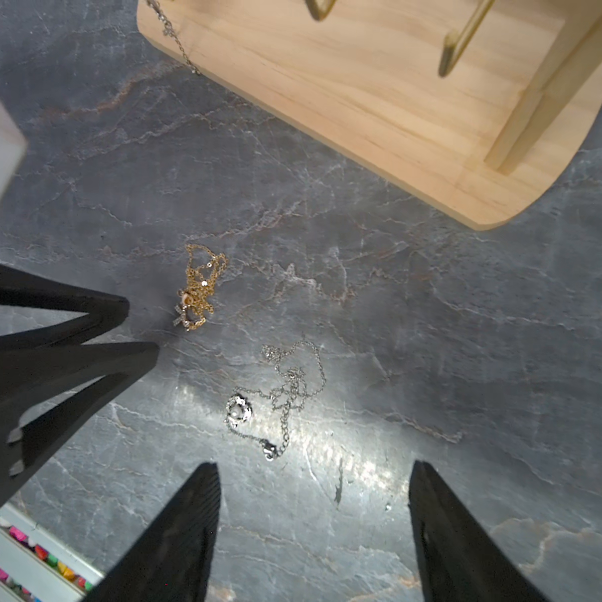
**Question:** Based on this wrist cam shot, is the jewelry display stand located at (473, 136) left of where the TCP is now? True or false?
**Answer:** False

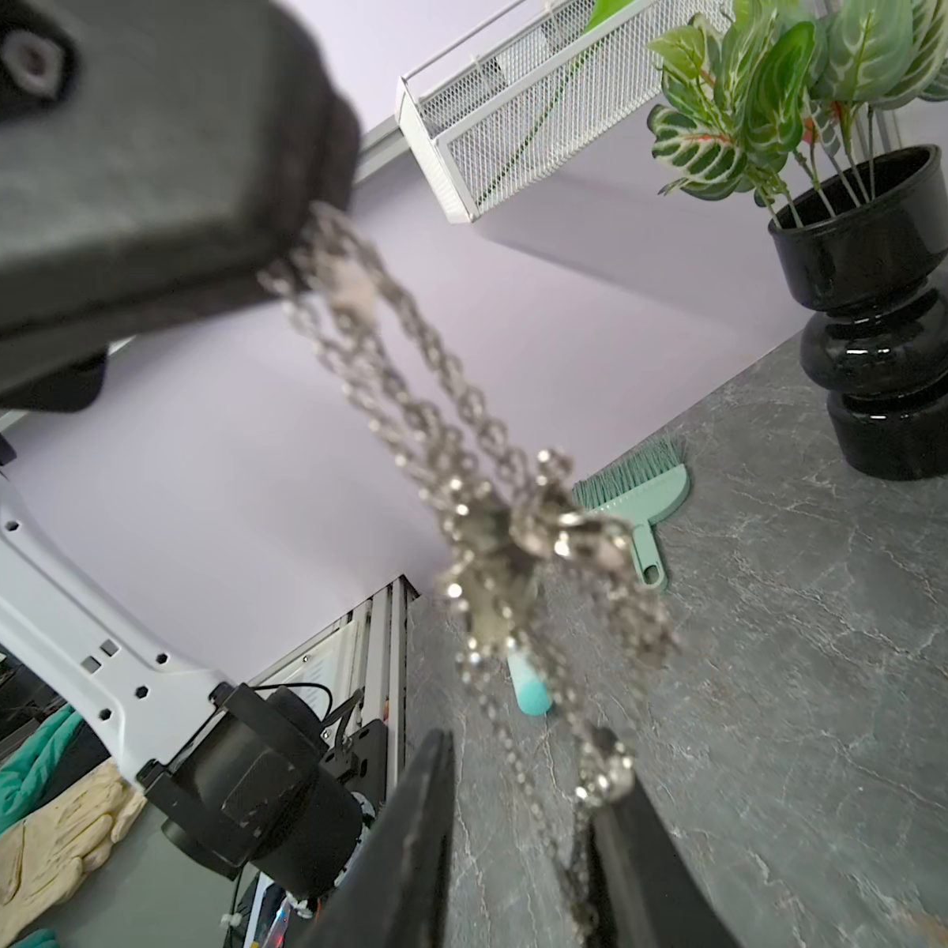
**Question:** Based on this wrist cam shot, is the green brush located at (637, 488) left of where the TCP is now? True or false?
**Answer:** False

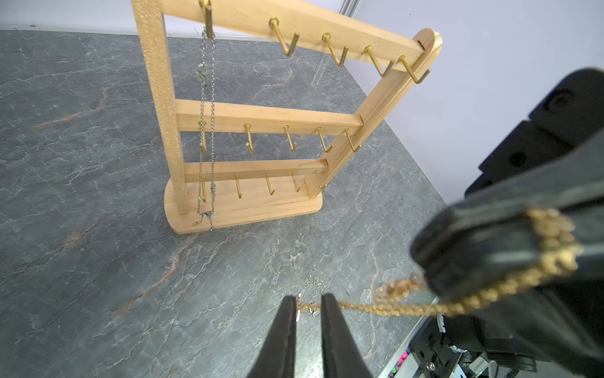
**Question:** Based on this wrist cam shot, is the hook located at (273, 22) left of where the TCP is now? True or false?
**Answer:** True

